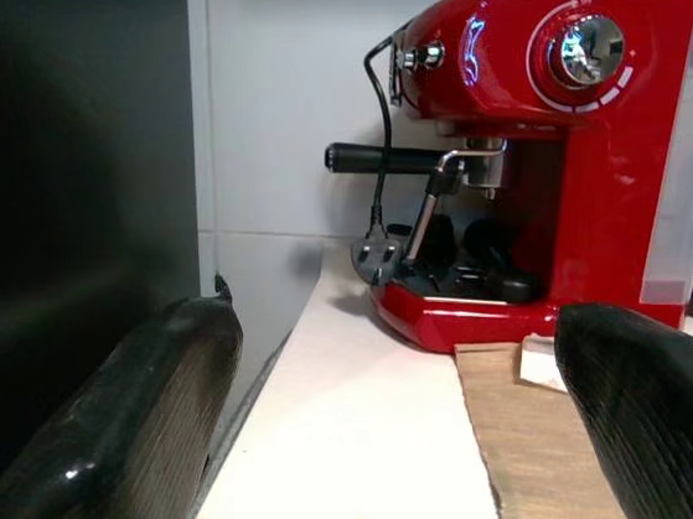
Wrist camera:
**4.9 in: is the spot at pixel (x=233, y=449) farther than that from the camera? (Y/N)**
Y

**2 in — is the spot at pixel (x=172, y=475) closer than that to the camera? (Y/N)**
N

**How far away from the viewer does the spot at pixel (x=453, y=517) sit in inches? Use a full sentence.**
The z-distance from the camera to the spot at pixel (x=453, y=517) is 8.3 in.

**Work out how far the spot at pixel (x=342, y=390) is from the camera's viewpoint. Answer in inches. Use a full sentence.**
The range from the camera to the spot at pixel (x=342, y=390) is 12.6 in.

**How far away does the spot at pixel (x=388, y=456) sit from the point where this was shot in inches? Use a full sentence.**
From the viewpoint of this photo, the spot at pixel (x=388, y=456) is 9.9 in away.

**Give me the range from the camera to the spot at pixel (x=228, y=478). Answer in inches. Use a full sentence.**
The spot at pixel (x=228, y=478) lies at roughly 9.0 in from the camera.

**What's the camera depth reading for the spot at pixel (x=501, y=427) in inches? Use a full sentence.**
In camera coordinates, the spot at pixel (x=501, y=427) has a depth of 11.1 in.

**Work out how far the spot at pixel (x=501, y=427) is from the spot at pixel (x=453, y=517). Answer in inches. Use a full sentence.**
The estimated distance from the spot at pixel (x=453, y=517) to the spot at pixel (x=501, y=427) is 3.3 in.

